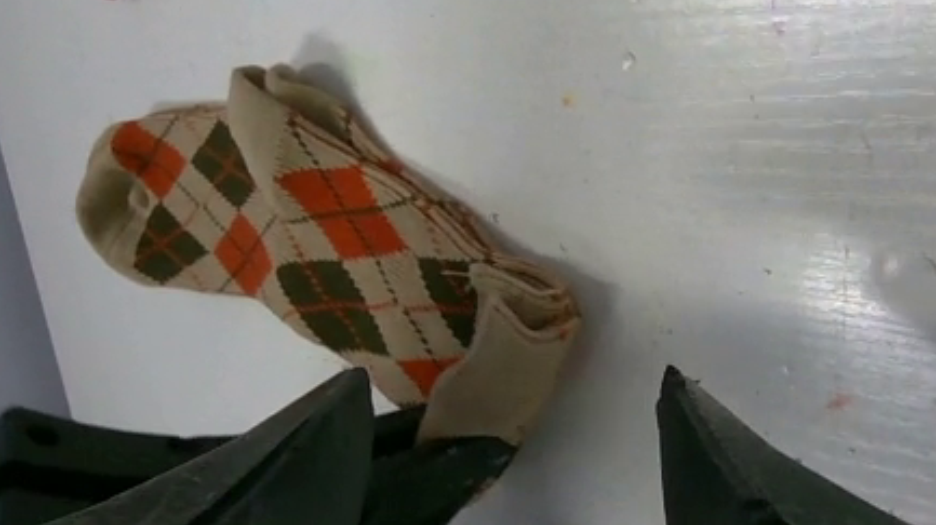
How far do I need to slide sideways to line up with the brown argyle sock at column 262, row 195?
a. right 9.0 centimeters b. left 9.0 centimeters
b
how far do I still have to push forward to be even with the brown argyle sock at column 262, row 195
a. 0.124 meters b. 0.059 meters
a
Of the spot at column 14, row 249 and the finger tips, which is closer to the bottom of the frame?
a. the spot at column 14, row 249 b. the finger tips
b
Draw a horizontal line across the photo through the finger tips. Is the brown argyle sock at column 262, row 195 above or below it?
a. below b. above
b
